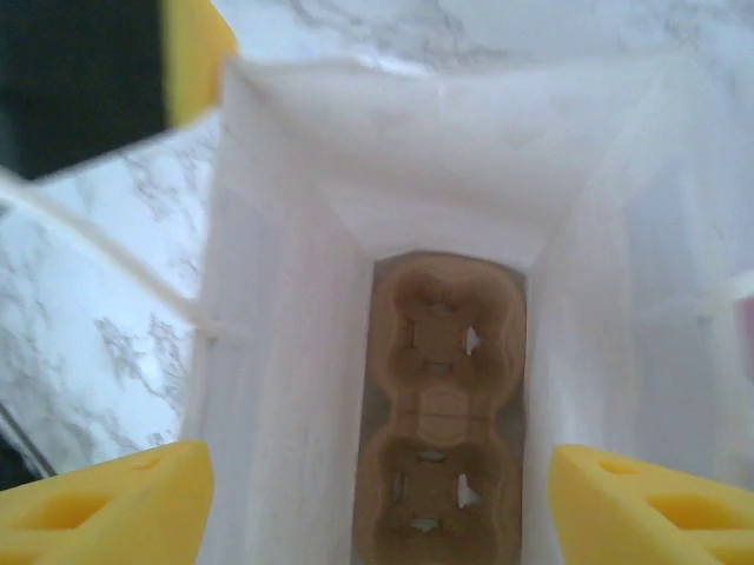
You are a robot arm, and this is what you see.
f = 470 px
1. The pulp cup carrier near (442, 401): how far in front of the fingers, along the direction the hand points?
Estimated 17.5 cm.
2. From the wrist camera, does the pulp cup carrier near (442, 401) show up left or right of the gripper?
Right!
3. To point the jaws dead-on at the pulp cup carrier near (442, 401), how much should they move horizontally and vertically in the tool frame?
Shift 4.1 cm to the right and 13.1 cm down.
